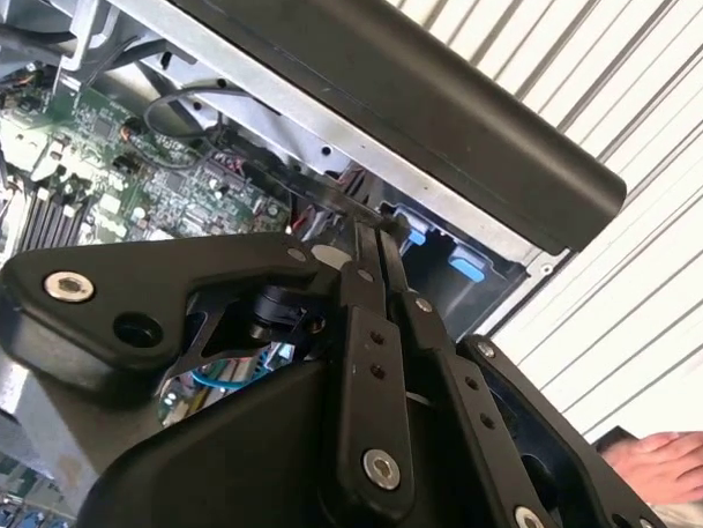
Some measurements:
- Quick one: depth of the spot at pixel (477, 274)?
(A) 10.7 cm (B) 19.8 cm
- B
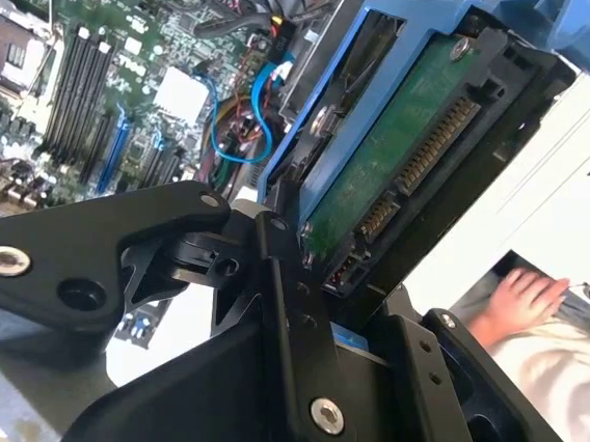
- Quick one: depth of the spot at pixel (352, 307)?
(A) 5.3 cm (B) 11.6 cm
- B
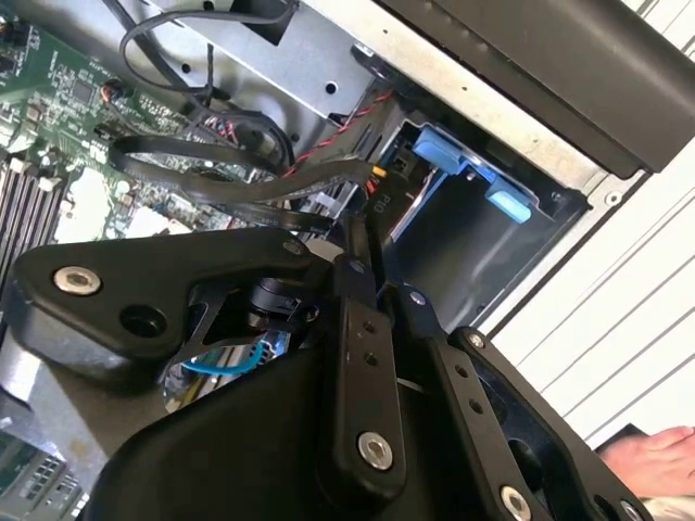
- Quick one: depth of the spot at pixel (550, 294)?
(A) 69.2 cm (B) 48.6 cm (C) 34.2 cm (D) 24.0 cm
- C
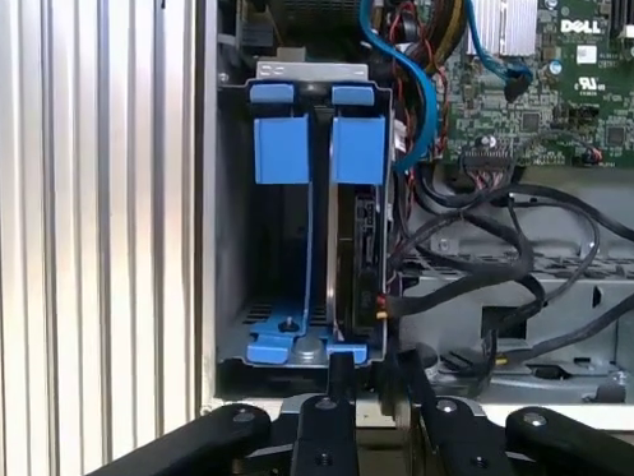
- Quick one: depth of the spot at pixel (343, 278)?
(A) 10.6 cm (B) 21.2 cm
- B
